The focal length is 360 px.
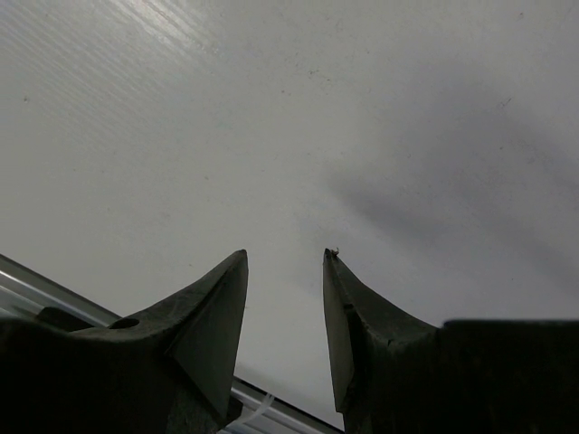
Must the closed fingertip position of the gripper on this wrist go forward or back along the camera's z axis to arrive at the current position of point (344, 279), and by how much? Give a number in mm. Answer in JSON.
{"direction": "back", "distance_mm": 40}

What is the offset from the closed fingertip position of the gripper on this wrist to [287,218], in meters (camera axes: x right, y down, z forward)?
(-0.001, -0.016, 0.077)

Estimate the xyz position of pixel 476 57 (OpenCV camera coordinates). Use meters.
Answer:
(0.085, -0.075, 0.166)

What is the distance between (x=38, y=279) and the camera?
282mm

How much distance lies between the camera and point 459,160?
0.194 meters

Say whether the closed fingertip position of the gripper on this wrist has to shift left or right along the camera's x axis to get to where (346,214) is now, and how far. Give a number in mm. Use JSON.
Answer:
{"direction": "right", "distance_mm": 36}

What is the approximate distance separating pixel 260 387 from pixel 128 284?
0.512 ft

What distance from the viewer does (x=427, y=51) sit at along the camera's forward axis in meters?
0.167

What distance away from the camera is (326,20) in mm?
164

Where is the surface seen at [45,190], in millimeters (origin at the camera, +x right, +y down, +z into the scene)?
(-166, -16, 233)

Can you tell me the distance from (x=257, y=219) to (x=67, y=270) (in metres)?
0.163

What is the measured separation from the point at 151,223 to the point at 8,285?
0.153 meters

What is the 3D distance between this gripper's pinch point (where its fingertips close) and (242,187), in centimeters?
8.1

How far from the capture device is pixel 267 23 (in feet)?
0.550

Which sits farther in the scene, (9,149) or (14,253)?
(14,253)

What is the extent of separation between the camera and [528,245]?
219mm

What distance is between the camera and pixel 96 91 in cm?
19.4

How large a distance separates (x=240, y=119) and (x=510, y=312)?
0.226 metres

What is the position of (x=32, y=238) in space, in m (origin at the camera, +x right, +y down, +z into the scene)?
(-0.194, 0.017, 0.257)

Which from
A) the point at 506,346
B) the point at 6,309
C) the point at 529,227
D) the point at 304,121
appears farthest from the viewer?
the point at 6,309

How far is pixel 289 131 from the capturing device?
19.5 centimetres

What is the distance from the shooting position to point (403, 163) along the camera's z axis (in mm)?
198

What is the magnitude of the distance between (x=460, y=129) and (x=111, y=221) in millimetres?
225

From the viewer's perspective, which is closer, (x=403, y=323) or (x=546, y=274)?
(x=403, y=323)

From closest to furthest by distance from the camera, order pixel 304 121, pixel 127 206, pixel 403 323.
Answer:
pixel 403 323
pixel 304 121
pixel 127 206

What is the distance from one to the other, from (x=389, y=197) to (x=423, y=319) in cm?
10.9
